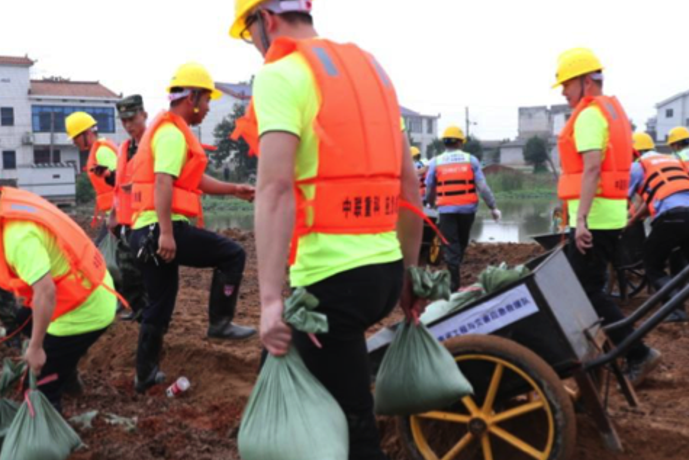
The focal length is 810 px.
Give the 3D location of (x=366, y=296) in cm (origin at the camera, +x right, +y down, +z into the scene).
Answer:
(6, 19, 226)

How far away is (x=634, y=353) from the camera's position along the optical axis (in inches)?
191

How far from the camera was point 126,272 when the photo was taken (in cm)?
609

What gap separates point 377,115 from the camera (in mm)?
2324

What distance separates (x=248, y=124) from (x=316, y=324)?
0.65 m

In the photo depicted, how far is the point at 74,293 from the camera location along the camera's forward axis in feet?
11.8

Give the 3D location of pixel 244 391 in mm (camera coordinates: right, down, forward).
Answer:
(-597, 959, 4748)

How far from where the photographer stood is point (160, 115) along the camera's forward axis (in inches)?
191

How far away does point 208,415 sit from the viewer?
4375 mm

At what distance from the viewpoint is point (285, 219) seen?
2088 mm

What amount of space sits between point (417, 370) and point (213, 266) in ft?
9.39

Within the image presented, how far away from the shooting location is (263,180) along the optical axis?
2.11 m

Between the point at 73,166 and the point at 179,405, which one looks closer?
the point at 179,405

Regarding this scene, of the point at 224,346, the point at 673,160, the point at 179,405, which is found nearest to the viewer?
the point at 179,405

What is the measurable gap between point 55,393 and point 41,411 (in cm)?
35

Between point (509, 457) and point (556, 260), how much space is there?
806 mm

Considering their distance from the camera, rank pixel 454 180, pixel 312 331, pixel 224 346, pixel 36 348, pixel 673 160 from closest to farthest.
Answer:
pixel 312 331
pixel 36 348
pixel 224 346
pixel 673 160
pixel 454 180

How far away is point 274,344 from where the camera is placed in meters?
2.11

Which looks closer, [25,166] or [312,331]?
[312,331]

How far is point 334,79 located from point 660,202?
17.8 feet

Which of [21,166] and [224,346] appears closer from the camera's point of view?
[224,346]

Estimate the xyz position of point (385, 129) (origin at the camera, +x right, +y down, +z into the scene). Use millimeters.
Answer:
(112, -282, 2339)

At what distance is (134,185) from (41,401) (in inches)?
78.2
